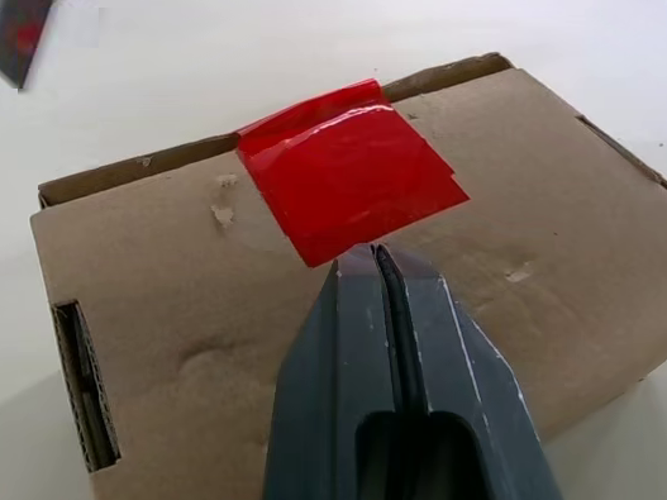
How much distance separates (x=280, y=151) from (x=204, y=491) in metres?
0.081

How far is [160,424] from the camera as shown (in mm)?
88

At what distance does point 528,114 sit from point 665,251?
5.3 cm

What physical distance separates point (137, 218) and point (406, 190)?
6.4 cm

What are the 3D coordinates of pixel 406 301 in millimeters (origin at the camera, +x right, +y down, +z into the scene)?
(10, 7, 72)

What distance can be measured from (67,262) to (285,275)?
47 millimetres

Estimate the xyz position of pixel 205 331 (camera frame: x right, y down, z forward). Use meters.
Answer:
(-0.025, 0.016, 0.099)

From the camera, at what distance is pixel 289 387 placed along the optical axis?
6.5 centimetres

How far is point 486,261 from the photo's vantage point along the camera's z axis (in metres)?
0.111

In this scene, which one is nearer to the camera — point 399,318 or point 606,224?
point 399,318

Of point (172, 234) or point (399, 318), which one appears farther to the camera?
point (172, 234)

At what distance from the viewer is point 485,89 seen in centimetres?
14.9

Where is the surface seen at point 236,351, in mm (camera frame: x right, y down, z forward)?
(-19, 19, 97)

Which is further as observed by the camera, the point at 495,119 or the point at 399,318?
the point at 495,119

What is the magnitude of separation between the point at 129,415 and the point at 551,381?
77 millimetres

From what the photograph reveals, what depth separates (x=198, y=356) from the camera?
9.6 cm

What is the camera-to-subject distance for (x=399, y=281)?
0.078 meters

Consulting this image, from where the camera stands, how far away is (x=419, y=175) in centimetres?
12.6

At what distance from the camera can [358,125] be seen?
0.444ft

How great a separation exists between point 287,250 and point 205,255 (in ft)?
0.059

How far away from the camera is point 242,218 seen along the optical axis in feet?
0.383
